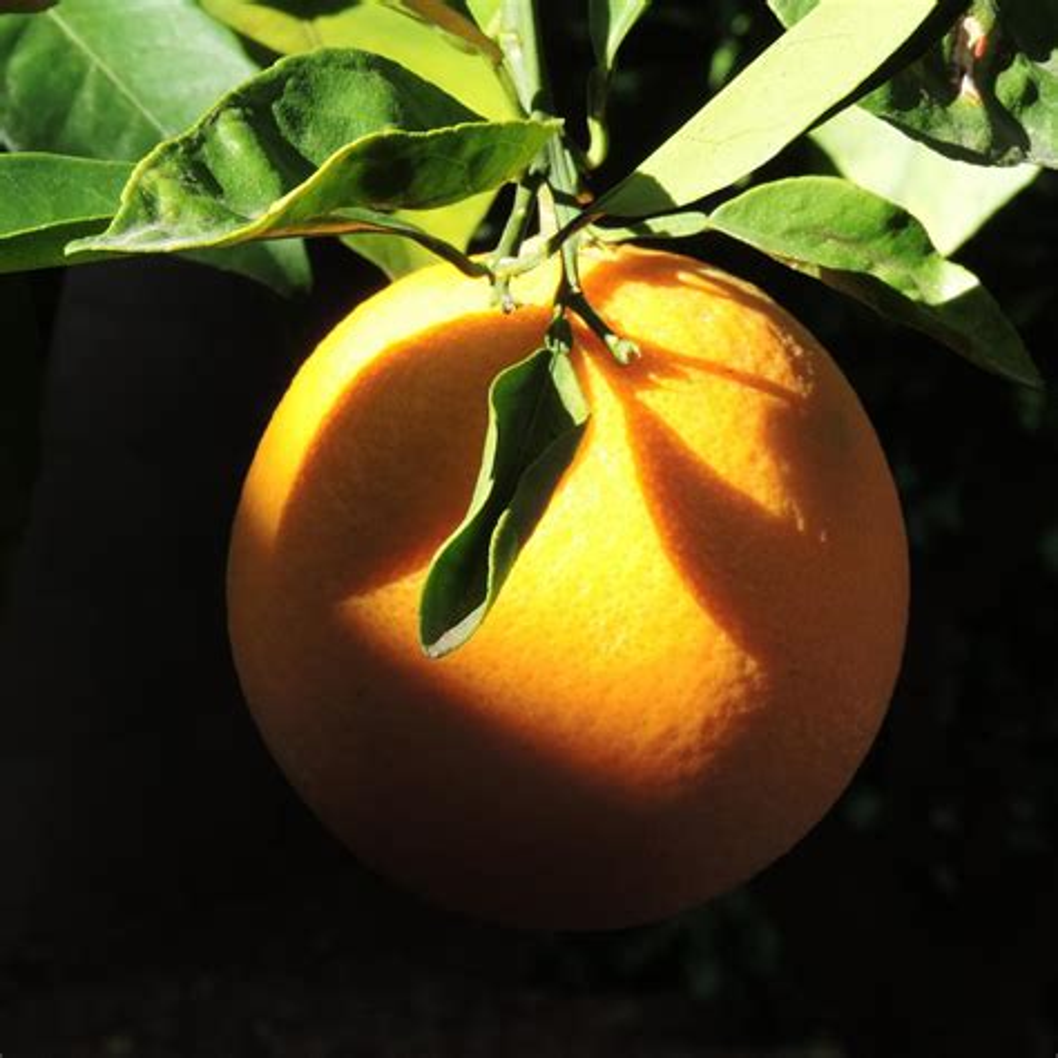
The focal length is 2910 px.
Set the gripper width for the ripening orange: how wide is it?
79 mm

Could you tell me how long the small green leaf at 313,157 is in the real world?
53 mm

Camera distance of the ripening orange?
342 mm

